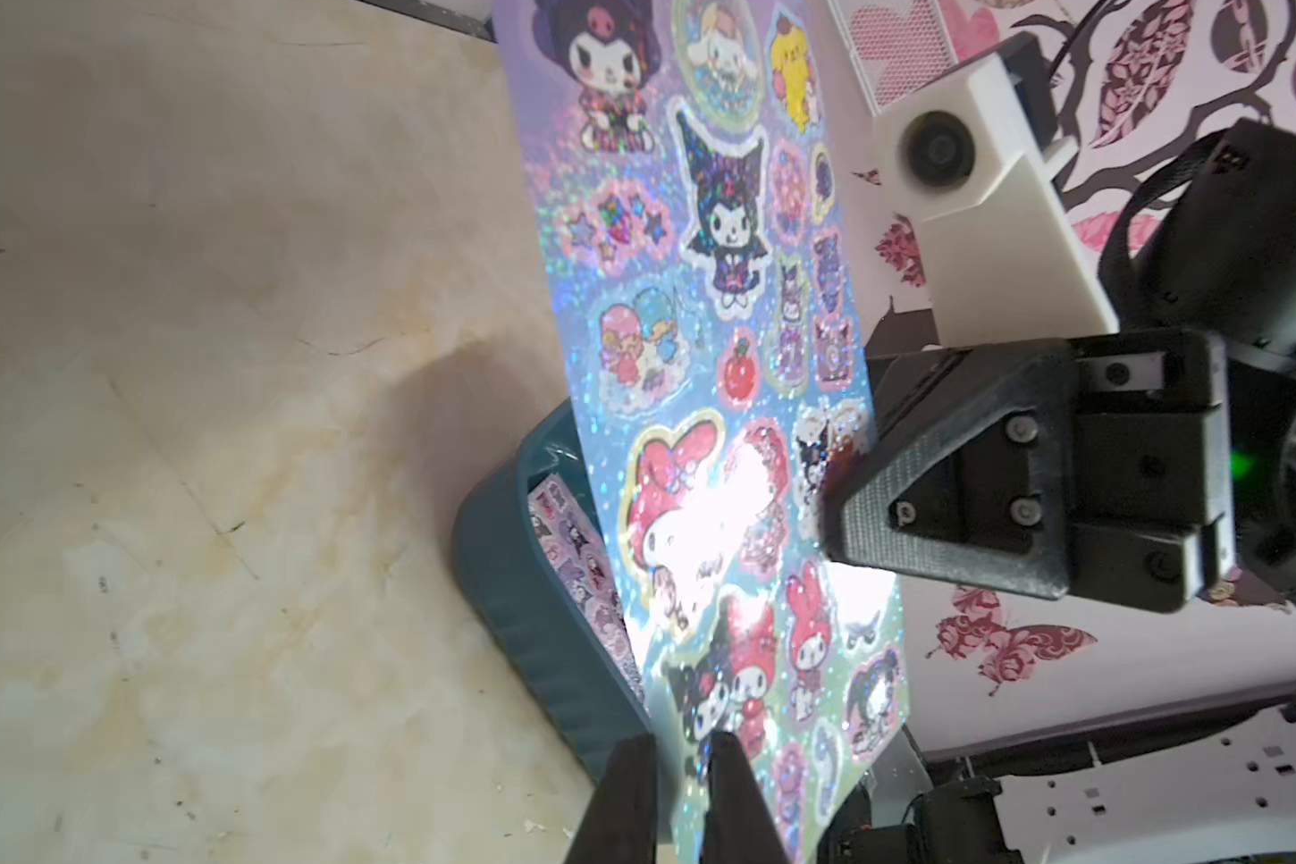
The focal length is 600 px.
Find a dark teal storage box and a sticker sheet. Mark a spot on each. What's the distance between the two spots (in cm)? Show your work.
Dark teal storage box: at (511, 584), depth ≈ 27.8 cm
Sticker sheet: at (660, 53), depth ≈ 9.7 cm
Offset in the image plane ≈ 14.3 cm
Depth offset = 27.8 - 9.7 = 18.1 cm
Distance = √(offset in the image plane² + depth offset²) = √(14.3² + 18.1²) = 23.1 cm
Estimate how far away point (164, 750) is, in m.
0.185
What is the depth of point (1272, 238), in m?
0.181
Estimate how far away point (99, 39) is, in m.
0.254
